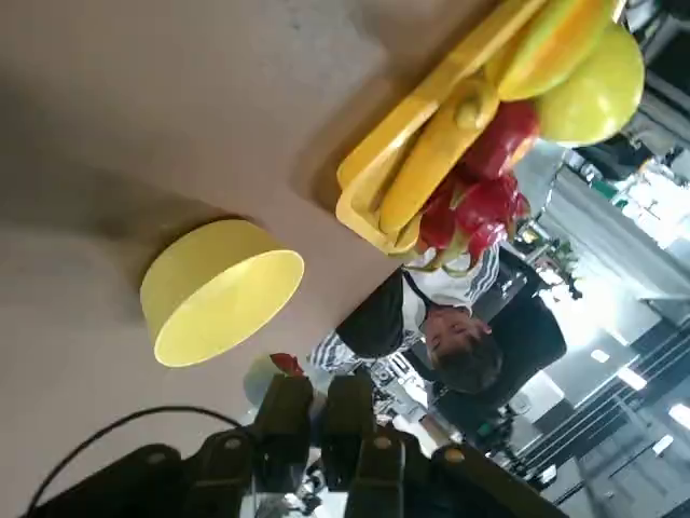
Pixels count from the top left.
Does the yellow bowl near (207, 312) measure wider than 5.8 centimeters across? Yes
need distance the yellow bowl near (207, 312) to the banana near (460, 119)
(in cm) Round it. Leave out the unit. 23
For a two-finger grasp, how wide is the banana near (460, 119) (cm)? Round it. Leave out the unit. 4
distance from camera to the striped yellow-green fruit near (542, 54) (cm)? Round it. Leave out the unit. 31
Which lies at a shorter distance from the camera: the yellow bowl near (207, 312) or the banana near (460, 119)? banana
